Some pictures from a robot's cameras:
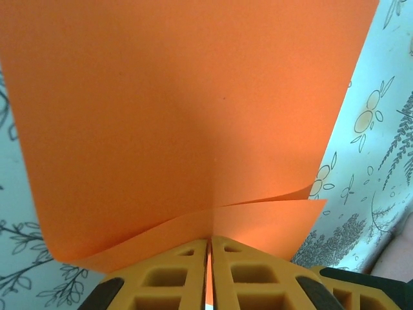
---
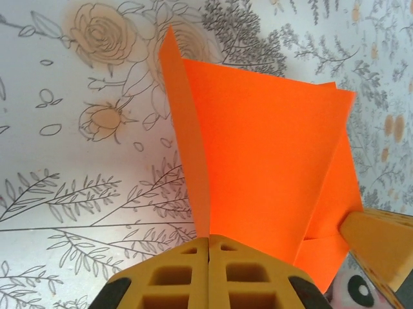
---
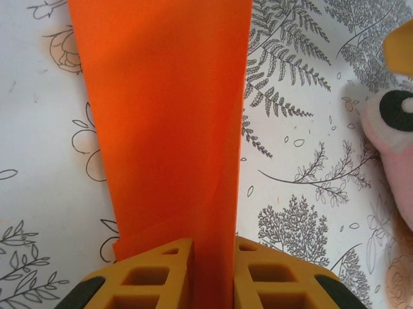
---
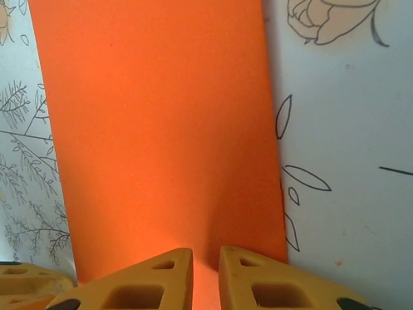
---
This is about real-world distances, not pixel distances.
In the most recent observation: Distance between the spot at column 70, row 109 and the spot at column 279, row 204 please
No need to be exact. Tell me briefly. Approximately 9 centimeters.
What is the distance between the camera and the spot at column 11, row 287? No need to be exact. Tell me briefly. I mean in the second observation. 10 centimeters, roughly.
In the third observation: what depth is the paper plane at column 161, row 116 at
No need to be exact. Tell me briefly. 10 centimeters.
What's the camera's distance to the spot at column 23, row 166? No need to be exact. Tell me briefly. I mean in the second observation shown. Looks like 10 centimeters.
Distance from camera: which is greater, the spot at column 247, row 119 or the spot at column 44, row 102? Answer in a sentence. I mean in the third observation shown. I think the spot at column 247, row 119.
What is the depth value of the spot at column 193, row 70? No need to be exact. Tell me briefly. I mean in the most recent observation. Approximately 8 centimeters.
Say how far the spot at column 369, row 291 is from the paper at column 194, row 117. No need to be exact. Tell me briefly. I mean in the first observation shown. Approximately 11 centimeters.
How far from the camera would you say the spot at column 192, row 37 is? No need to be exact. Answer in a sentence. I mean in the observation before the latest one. I'd estimate 10 centimeters.
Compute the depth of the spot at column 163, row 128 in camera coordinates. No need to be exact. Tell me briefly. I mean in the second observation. 14 centimeters or so.
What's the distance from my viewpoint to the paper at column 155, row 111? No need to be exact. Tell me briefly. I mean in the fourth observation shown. Somewhere near 9 centimeters.
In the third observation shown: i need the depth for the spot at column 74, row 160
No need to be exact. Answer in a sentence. I'd estimate 9 centimeters.
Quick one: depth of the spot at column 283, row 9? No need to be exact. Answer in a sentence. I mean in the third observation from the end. The depth is 19 centimeters.
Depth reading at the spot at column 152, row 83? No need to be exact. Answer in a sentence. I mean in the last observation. That's 9 centimeters.
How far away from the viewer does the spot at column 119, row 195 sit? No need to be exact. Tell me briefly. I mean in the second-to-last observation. 9 centimeters or so.
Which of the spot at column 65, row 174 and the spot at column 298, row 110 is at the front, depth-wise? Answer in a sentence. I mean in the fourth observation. That's the spot at column 298, row 110.
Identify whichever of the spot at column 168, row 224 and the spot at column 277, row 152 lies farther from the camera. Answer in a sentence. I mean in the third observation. The spot at column 277, row 152 is further.
